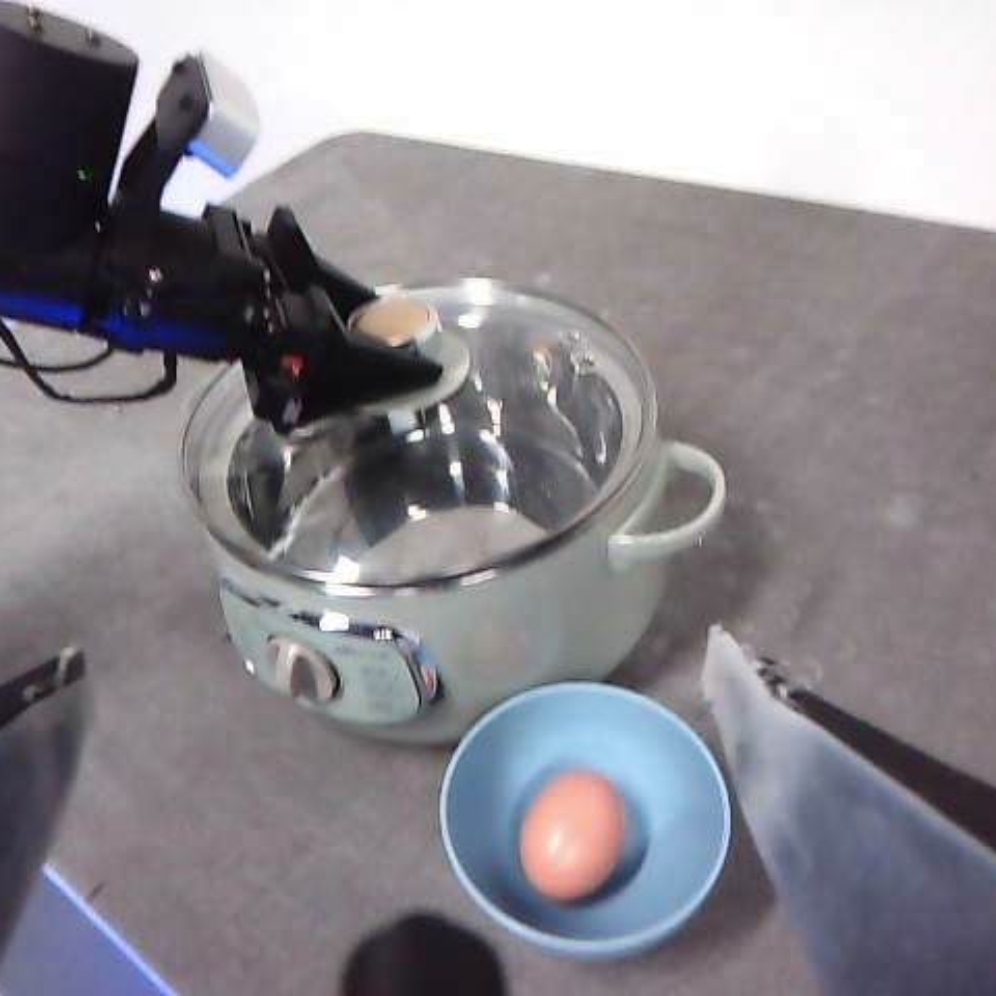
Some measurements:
(1) When a scanner sweeps this picture from top to bottom, does it reach the lid at (x=519, y=436) later than the steamer at (x=559, y=602)?
Solution: no
(2) Do you agree or disagree: the gripper isn't to the right of the steamer at (x=559, y=602) in the wrist camera image.
Solution: agree
